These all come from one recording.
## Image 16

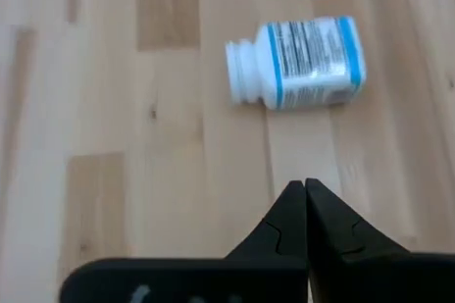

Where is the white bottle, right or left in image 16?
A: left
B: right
B
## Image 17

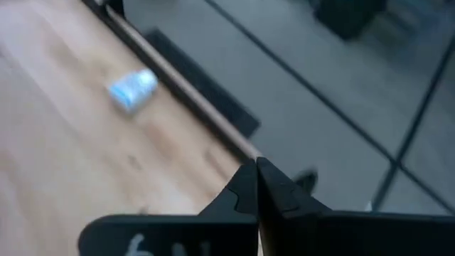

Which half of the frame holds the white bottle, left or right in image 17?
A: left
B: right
A
